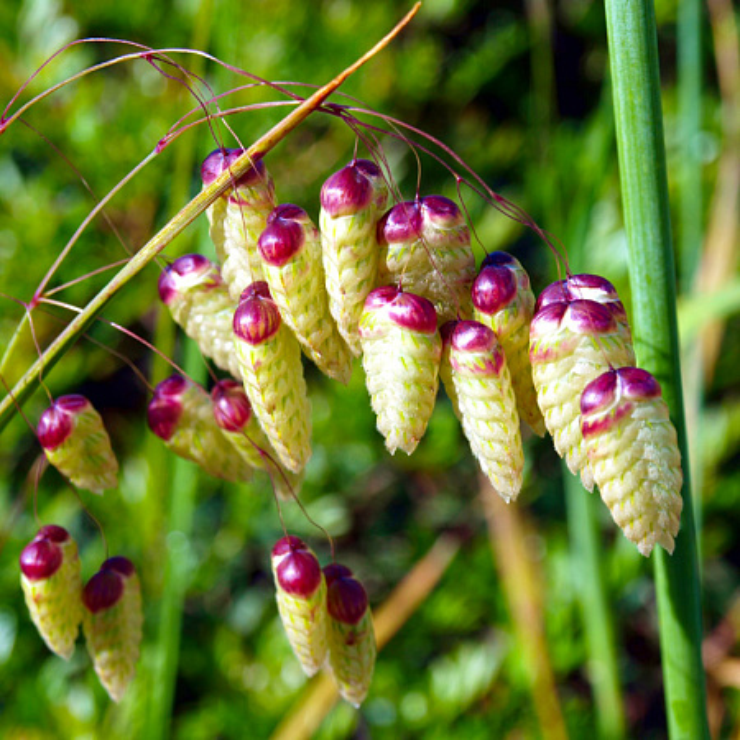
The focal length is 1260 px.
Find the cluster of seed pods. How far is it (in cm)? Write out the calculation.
Location: (402, 352)
Edges: (27, 550), (624, 313)
Size in the image = sqrt((624 - 27)**2 + (550 - 313)**2) = 642 px
Physical size ~ 5.8 cm
Depth = focal length * physical size / size in the image = 1260 * 5.8 / 642 = 11.4 cm
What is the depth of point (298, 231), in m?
0.114
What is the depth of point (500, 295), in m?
0.111
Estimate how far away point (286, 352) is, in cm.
11.7
